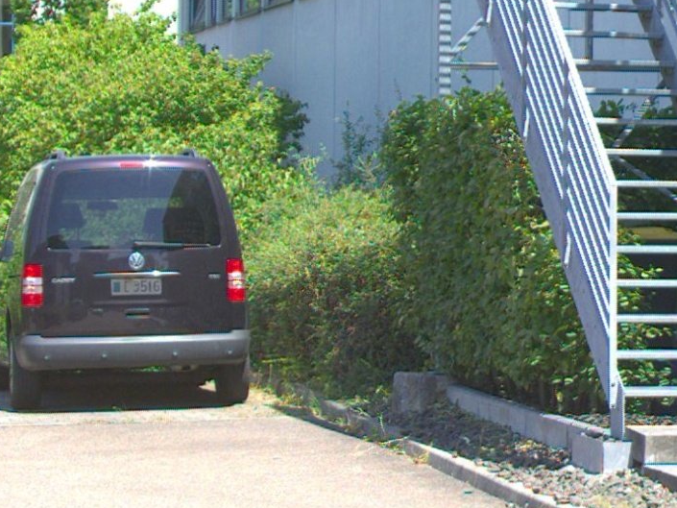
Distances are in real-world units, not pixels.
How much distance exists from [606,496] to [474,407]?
14.6 feet

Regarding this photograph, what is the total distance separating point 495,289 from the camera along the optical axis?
20.4 meters

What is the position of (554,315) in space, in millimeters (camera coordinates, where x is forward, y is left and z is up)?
(18913, -1243, -350)

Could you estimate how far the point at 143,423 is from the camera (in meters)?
22.7

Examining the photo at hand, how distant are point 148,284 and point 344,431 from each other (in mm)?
2481

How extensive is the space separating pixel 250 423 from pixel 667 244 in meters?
4.37

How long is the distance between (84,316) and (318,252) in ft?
8.95

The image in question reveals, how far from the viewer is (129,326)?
23.6 metres

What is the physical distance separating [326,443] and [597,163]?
363 centimetres

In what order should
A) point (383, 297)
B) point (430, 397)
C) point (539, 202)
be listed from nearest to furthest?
1. point (539, 202)
2. point (430, 397)
3. point (383, 297)

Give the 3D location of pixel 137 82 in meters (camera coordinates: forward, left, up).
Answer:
(35.16, 2.12, 1.82)

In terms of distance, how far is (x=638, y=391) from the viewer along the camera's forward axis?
18761 millimetres

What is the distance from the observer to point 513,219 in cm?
1959

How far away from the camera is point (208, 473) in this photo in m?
19.2

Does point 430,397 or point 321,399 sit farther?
point 321,399

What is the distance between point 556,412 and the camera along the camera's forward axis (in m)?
19.2

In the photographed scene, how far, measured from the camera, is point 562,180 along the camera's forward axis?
19.1 m

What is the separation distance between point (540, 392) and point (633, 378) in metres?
3.71

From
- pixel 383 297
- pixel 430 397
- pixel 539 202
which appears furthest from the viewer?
pixel 383 297

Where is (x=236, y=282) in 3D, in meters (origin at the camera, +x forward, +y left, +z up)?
(23.81, 0.73, -0.20)

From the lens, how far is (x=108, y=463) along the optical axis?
1981 centimetres
